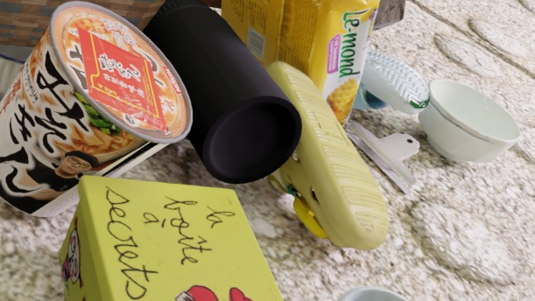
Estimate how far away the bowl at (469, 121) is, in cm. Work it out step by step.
Edges: (419, 121), (515, 121)
Real size ~ 11.0 cm
Size in pixels = 515 - 419 = 96 px
Focal length ~ 800 px
Depth = focal length * real size / size in pixels = 800 * 11.0 / 96 = 91.7 cm
